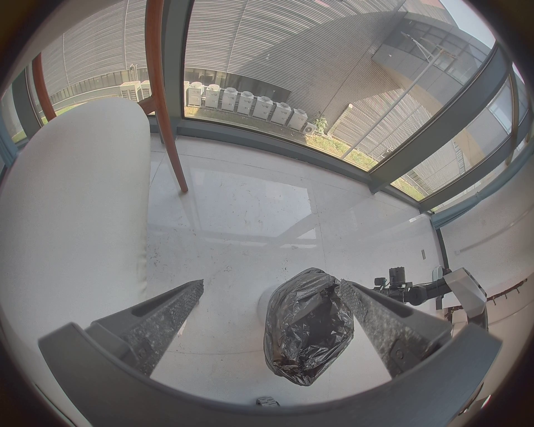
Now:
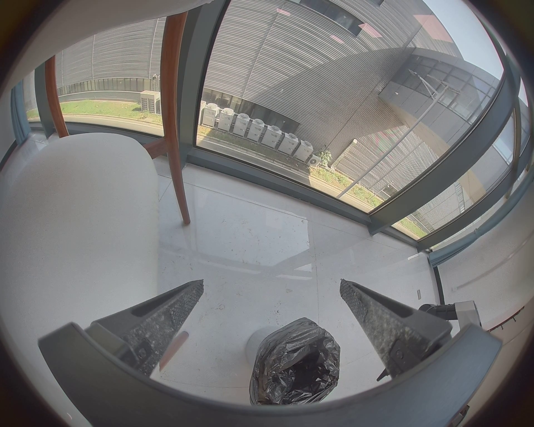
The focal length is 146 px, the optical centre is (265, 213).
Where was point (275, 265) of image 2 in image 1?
[278, 224]
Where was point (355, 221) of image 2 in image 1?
[356, 179]
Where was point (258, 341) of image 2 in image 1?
[268, 300]
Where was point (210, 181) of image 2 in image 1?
[203, 149]
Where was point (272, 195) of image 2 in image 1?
[268, 157]
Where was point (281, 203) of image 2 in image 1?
[278, 164]
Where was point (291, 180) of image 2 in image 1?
[287, 140]
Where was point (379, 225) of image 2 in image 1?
[379, 183]
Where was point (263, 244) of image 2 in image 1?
[264, 204]
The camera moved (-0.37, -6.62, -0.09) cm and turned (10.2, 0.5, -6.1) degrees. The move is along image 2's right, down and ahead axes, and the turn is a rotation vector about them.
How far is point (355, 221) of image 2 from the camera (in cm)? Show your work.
In image 1: (356, 179)
Lens distortion: too large to triangulate
Depth ≈ 108.5 cm
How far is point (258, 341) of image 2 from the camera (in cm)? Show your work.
In image 1: (268, 300)
Lens distortion: too large to triangulate
Depth ≈ 43.0 cm
